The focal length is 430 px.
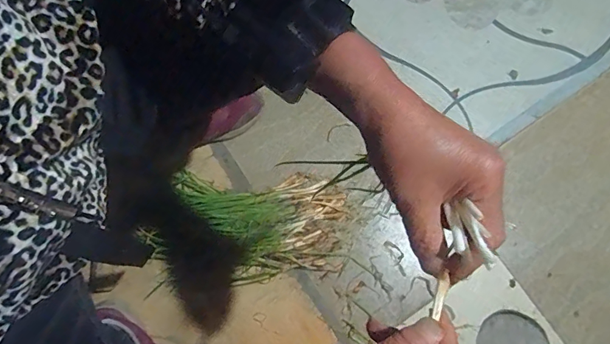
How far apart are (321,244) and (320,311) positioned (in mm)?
113

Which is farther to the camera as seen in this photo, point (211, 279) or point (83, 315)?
point (211, 279)

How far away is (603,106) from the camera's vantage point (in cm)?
85.1

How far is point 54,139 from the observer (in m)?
0.256

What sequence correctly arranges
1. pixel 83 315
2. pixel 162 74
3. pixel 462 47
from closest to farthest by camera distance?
pixel 83 315 < pixel 162 74 < pixel 462 47

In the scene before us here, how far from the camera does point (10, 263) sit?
24.5cm

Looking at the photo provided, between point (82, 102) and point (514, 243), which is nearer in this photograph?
point (82, 102)

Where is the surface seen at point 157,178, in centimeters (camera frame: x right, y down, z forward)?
(-26.4, 1.1, 75.3)

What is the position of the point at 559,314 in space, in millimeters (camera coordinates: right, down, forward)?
(429, 241, 738)

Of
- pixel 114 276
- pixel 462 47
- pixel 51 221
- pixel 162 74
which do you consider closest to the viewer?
pixel 51 221

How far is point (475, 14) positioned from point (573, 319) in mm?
595

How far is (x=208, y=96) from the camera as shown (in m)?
0.477

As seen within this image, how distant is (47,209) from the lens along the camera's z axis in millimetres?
254

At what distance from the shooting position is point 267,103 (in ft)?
2.588

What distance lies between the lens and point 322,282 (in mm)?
729

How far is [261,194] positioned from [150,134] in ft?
1.020

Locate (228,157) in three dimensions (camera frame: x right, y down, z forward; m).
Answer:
(-0.140, -0.027, 0.780)

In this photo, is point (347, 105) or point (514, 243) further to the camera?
point (514, 243)

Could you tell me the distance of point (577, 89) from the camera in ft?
2.815

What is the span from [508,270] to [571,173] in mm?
225

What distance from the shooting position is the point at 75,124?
0.890ft

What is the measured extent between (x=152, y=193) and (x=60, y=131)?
0.504m

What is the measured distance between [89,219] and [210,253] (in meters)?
0.365
